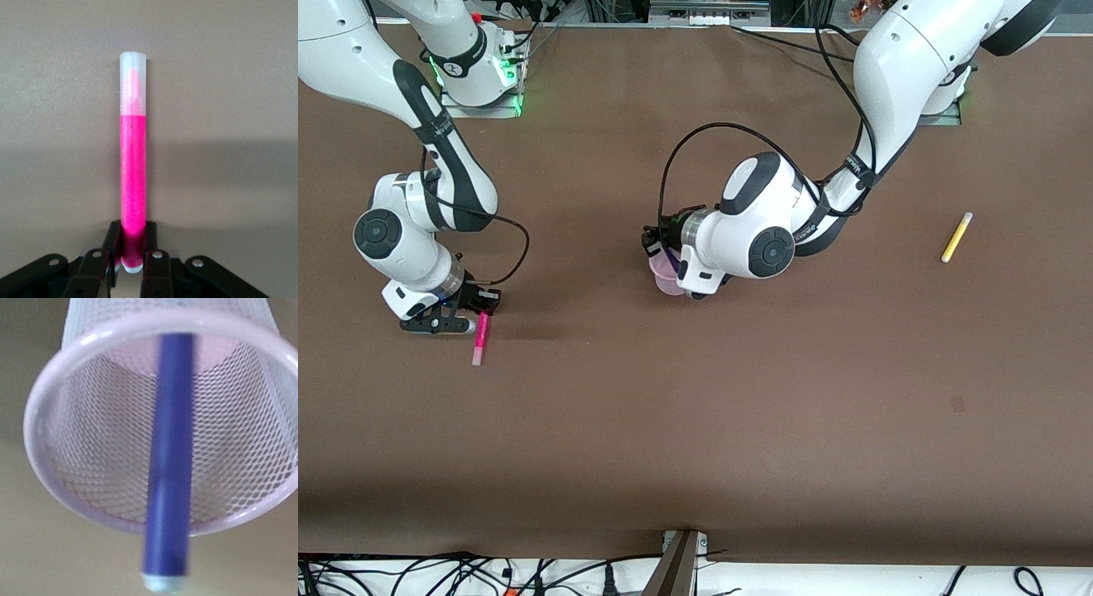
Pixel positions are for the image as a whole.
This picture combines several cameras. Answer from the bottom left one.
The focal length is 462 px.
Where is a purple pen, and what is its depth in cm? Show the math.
Position in the image: (170, 456)
Edge pixels: (150, 461), (191, 464)
Size in pixels = √((191 − 150)² + (464 − 461)²) = 41 px
Actual size ≈ 1.3 cm
Distance from the camera = focal length × actual size / size in pixels = 462 × 1.3 / 41 = 14.6 cm
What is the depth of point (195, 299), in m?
0.111
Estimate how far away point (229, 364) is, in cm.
21.4
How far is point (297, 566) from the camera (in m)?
0.393
